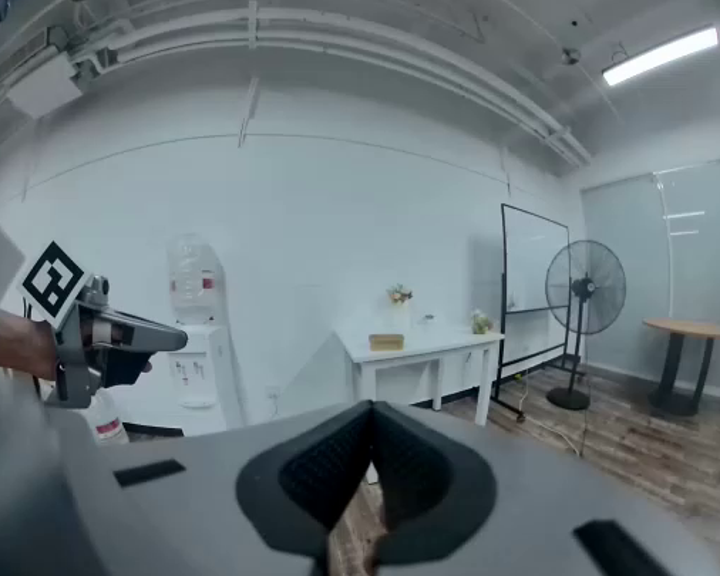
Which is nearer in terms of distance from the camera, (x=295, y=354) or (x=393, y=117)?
(x=295, y=354)

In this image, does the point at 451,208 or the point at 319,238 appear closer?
the point at 319,238

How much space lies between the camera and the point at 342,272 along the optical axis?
4.797 ft

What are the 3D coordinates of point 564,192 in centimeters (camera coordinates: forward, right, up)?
(217.3, 288.7, 142.1)

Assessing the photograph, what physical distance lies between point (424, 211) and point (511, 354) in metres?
1.717

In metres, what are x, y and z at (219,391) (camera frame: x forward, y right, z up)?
(1.017, -0.786, -0.563)

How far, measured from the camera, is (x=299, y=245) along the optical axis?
1396 mm

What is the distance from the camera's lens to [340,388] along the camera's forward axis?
1.445 metres

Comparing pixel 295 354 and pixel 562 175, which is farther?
pixel 562 175

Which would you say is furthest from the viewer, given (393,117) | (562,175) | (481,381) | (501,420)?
(562,175)

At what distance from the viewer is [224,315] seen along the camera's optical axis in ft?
4.166

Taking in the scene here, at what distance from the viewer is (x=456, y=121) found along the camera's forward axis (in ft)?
5.781

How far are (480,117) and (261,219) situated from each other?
2.549m

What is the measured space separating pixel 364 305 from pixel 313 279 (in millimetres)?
393

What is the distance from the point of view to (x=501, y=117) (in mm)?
1971

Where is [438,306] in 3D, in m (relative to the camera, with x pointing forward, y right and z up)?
(1.649, 0.633, -0.148)

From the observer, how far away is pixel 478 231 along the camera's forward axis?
5.817ft

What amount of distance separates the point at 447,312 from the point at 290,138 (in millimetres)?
1808

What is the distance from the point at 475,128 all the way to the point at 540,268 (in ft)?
5.331

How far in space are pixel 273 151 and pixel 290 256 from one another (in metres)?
0.781

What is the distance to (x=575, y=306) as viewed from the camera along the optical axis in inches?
55.91

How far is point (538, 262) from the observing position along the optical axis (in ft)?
5.240

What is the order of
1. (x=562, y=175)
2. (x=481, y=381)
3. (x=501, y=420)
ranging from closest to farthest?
1. (x=481, y=381)
2. (x=501, y=420)
3. (x=562, y=175)
